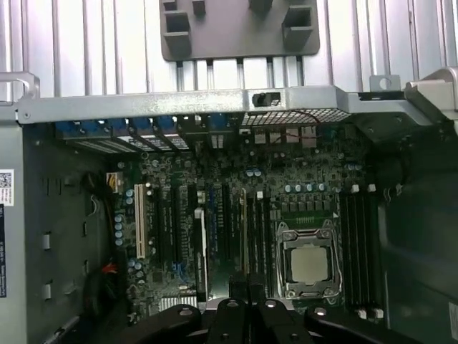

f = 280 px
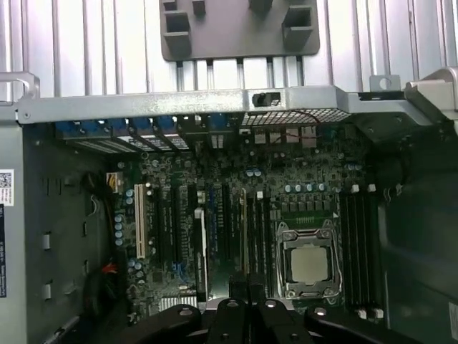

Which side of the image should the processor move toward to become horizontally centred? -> left
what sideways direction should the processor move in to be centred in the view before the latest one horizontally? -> left
